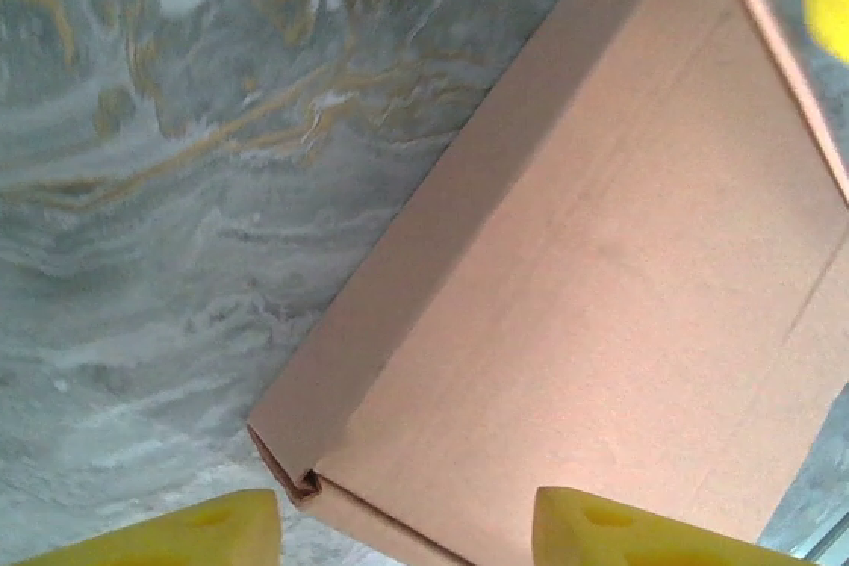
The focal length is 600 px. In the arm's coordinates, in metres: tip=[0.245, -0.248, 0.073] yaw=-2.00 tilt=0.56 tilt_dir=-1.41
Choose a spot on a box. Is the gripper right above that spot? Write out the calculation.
Box: pixel (616, 283)
Spot straight below the gripper: (356, 475)
Offset right in the picture ≈ 0.062 m
Offset up in the picture ≈ 0.033 m
Picture right, in the arm's axes = (cos(yaw), sin(yaw)) = (cos(-2.00), sin(-2.00)) = (-0.416, -0.909)
Picture up, in the arm's axes = (-sin(yaw), cos(yaw)) = (0.909, -0.416)
Move = offset right × picture right + offset up × picture up = 0.062 × (-0.416, -0.909) + 0.033 × (0.909, -0.416) = (0.004, -0.070) m
New position = tip + move = (0.245, -0.248) + (0.004, -0.070) = (0.249, -0.318) m
Distance to move = √(0.004² + (-0.070)²) = 0.070 m
Lined up (within 0.02 m)? 0.070 ≥ 0.02, so no
